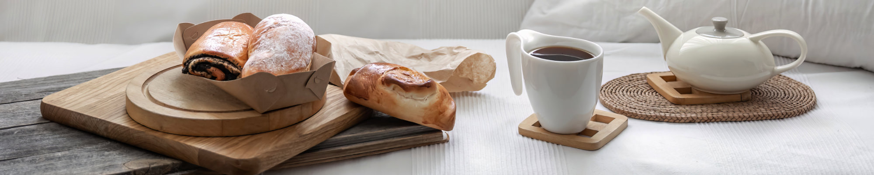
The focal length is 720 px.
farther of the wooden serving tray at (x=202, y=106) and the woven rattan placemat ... woven rattan placemat
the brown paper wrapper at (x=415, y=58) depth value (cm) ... 130.8
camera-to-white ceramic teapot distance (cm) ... 108.8
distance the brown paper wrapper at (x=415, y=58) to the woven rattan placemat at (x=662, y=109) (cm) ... 44.1
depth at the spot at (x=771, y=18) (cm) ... 135.2
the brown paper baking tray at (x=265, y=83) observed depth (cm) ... 89.8
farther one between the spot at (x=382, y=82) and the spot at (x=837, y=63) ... spot at (x=837, y=63)
